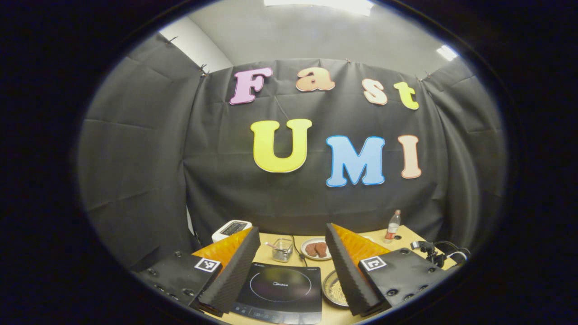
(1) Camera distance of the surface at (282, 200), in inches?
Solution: 33.4 inches
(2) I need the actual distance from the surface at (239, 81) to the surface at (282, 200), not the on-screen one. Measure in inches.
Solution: 39.8 inches
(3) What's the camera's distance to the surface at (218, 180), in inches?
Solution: 33.9 inches
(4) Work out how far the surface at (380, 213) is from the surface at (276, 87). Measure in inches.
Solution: 47.0 inches
